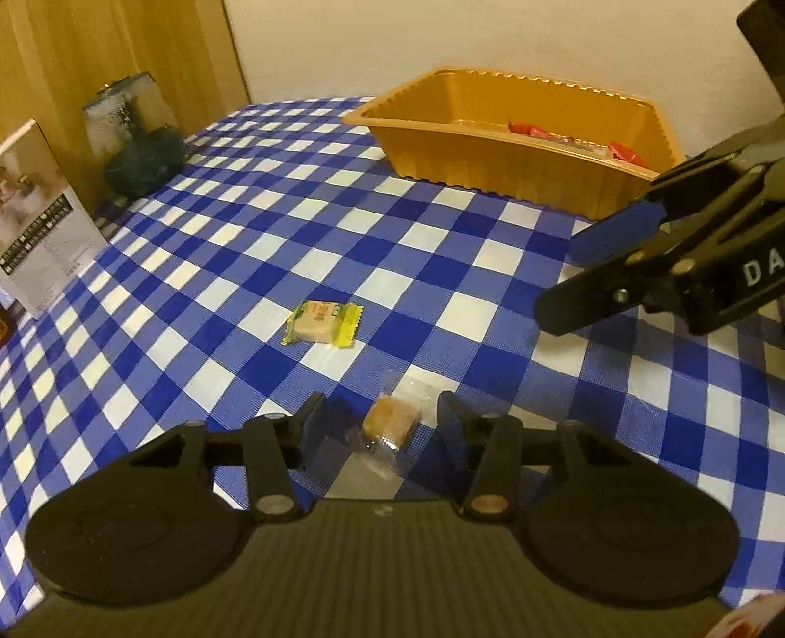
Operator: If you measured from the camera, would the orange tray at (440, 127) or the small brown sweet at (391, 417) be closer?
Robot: the small brown sweet
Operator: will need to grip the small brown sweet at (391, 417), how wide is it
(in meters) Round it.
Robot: 0.02 meters
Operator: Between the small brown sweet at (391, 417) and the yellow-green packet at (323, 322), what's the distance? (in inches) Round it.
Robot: 3 inches
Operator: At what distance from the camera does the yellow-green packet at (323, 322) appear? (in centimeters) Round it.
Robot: 20 centimeters
